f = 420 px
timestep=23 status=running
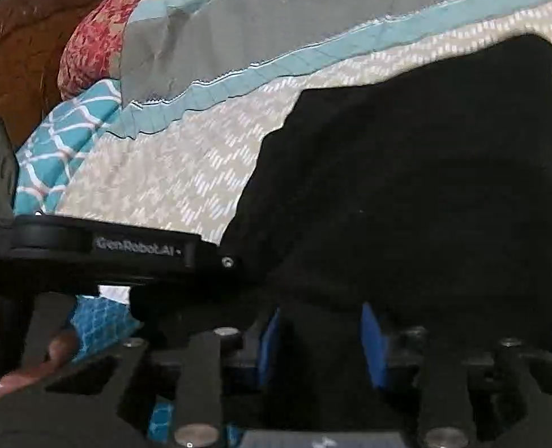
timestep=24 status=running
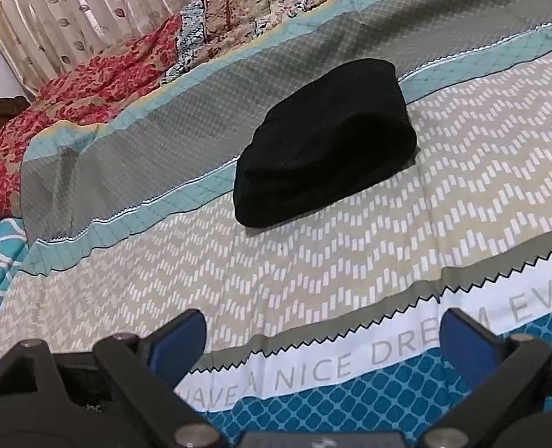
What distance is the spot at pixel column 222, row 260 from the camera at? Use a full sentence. The spot at pixel column 222, row 260 is at a depth of 457 millimetres.
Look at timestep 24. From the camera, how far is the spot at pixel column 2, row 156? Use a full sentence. The distance between the camera and the spot at pixel column 2, row 156 comes out to 938 millimetres.
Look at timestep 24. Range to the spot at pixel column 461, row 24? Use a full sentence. The depth of the spot at pixel column 461, row 24 is 557 millimetres.
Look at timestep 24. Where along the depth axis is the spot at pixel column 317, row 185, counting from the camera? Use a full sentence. The distance from the camera to the spot at pixel column 317, row 185 is 416 millimetres.
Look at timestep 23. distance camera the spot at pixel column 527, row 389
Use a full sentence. The depth of the spot at pixel column 527, row 389 is 62 millimetres.
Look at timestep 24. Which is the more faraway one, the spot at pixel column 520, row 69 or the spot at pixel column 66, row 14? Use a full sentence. Out of the spot at pixel column 520, row 69 and the spot at pixel column 66, row 14, the one further from the camera is the spot at pixel column 66, row 14.
